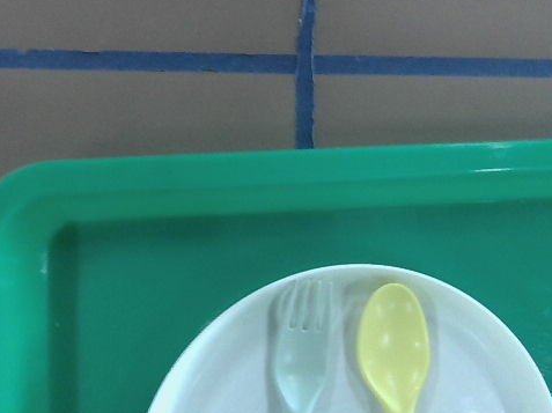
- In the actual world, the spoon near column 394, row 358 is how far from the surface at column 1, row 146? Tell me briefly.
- About 20.8 centimetres.
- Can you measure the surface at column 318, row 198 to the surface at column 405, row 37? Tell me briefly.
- roughly 9.7 centimetres
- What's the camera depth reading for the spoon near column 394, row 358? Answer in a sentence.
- It's 23.8 centimetres away.
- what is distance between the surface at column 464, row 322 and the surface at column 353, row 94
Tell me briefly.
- Looks like 12.1 centimetres.
